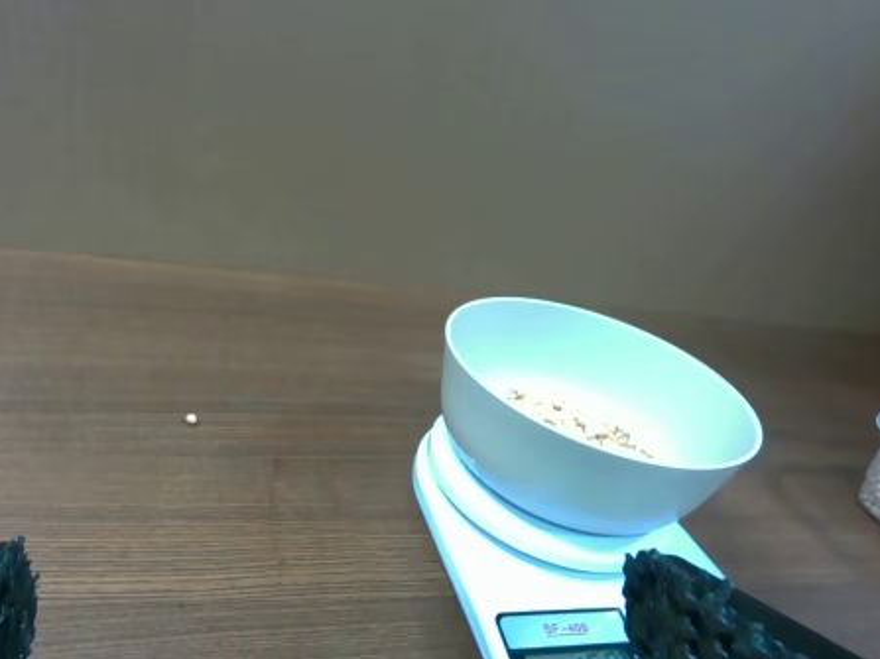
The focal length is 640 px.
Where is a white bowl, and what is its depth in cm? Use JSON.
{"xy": [530, 345], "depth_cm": 41.8}
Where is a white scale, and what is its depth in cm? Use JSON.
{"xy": [534, 571], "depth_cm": 31.3}
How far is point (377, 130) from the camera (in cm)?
58.1
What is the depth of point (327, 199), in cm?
60.3
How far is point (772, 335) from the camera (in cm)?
76.2
